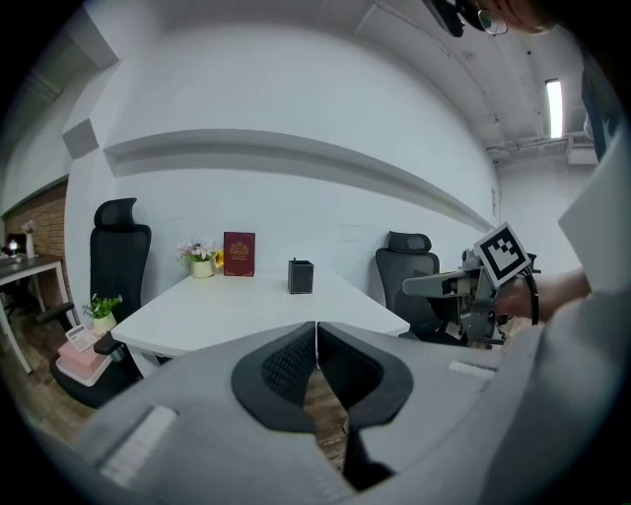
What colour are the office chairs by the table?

The office chairs are black.

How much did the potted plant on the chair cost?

I can't tell its price from the photo.

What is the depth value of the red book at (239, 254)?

0.688 meters

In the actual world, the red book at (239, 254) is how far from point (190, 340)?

0.498 meters

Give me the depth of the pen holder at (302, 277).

0.554 meters

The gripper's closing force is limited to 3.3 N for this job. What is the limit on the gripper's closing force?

It is 3.3 N.

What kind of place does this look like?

It looks like an office room with white walls, desks and office chairs.

